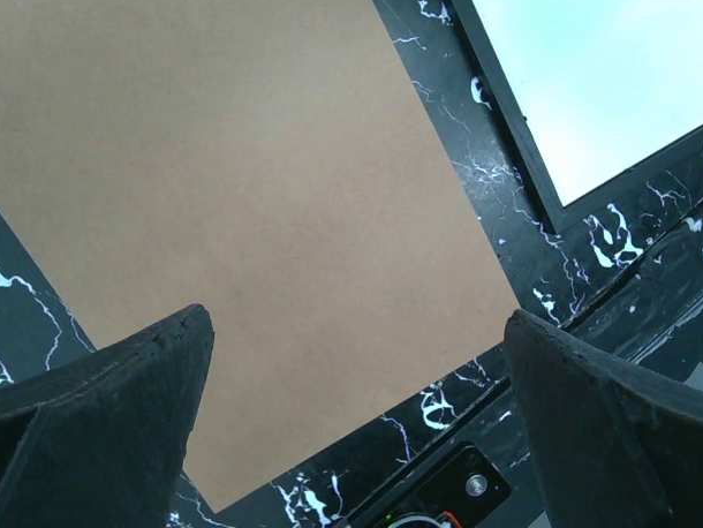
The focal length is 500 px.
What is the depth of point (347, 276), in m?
0.392
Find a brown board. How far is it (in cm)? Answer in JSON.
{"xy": [178, 113], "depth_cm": 35.2}
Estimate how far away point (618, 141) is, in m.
0.414
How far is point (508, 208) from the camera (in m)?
0.411
